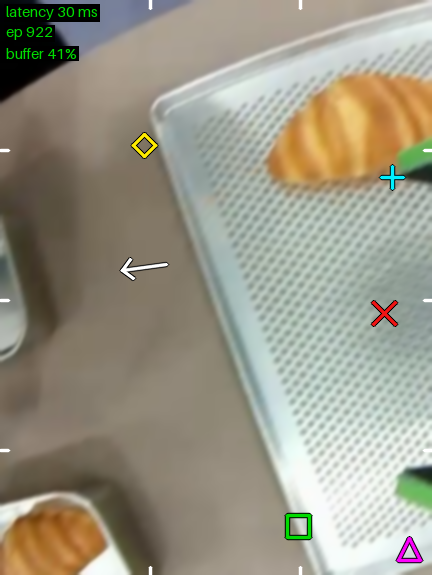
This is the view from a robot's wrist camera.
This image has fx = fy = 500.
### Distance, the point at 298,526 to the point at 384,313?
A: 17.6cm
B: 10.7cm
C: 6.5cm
A

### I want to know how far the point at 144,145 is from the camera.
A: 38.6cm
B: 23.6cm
A

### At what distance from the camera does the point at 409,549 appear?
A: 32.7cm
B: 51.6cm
A

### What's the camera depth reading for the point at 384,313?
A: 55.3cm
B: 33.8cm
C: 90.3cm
B

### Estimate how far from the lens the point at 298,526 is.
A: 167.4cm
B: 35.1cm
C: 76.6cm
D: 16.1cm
B

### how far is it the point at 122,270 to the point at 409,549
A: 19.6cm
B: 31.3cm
B

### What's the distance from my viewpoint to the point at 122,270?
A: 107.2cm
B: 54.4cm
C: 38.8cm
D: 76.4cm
C

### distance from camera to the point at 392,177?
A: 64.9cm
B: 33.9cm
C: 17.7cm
B

